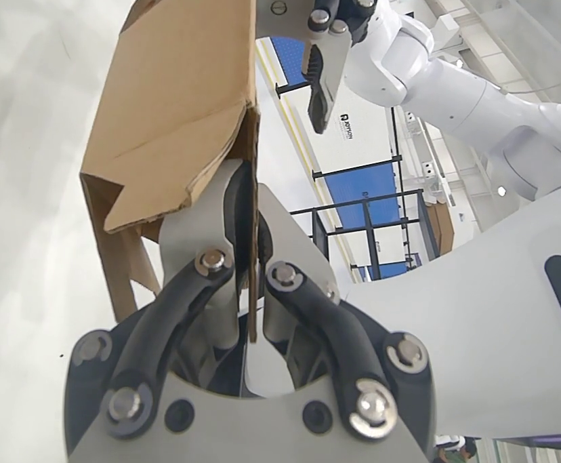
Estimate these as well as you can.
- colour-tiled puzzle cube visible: No.
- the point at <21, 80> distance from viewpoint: 21.4 cm.
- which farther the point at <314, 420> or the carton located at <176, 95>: The carton located at <176, 95>.
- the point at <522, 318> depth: 35.0 cm.
